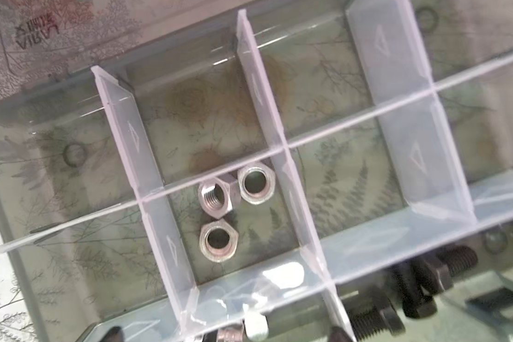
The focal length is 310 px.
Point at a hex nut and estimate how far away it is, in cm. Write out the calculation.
Position in the image: (256, 177)
Edges: (254, 162), (261, 203)
Size in pixels = √((261 - 254)² + (203 - 162)²) = 42 px
True size ≈ 2.4 cm
Depth = focal length × true size / size in pixels = 310 × 2.4 / 42 = 17.7 cm
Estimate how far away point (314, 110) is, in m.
0.196
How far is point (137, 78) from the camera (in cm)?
18.1
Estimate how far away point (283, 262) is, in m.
0.186
